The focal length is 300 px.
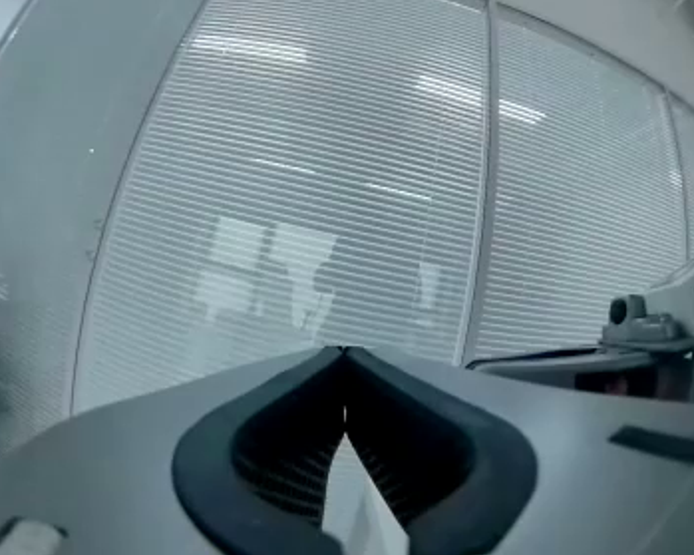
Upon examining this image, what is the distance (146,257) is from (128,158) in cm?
32.0

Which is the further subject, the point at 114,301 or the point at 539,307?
the point at 539,307

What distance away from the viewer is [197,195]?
77.4 centimetres

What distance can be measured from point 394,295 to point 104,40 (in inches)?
55.02

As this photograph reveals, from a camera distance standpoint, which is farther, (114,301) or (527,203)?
(527,203)

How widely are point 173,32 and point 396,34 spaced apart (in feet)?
2.66

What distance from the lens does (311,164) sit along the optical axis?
79.8 centimetres

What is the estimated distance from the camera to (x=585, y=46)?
2.866ft

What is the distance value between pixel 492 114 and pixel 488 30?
394mm

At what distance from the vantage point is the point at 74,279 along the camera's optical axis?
732mm

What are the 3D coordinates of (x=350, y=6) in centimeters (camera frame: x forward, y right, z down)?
(78.9, 2.4, -95.3)

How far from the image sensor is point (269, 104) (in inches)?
30.70

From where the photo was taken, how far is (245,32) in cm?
76.0

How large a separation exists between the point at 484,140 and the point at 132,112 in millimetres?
1158

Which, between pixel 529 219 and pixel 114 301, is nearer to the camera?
pixel 114 301

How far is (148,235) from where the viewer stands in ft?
2.51

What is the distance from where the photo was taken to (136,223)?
76.1 cm

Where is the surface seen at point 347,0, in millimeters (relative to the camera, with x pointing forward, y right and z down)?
(786, 10, -985)

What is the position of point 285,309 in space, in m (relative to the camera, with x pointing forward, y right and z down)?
(0.806, -0.163, 0.088)

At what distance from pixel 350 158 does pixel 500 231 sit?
1.640ft

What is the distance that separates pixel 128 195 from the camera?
2.473ft
